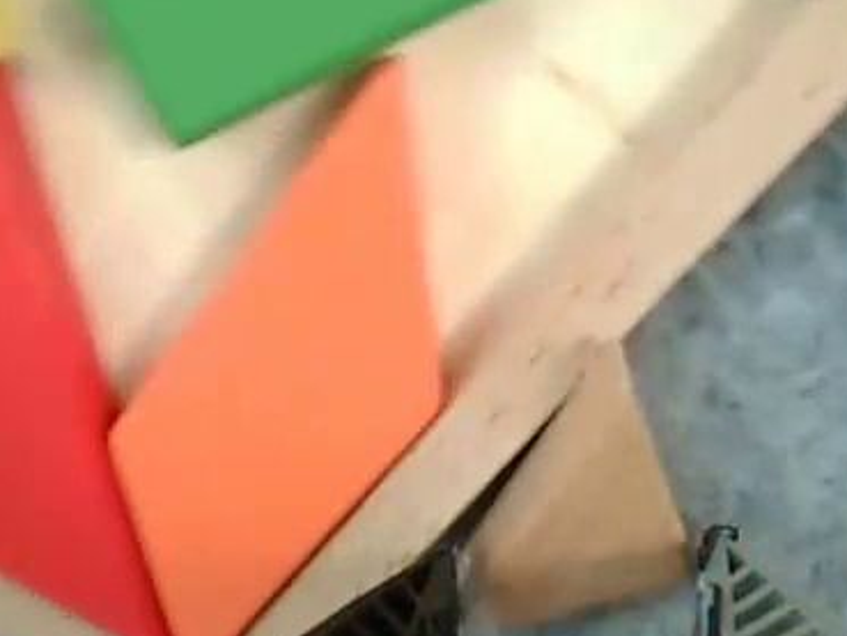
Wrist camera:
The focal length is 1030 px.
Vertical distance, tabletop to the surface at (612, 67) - 0.000 m
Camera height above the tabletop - 0.108 m
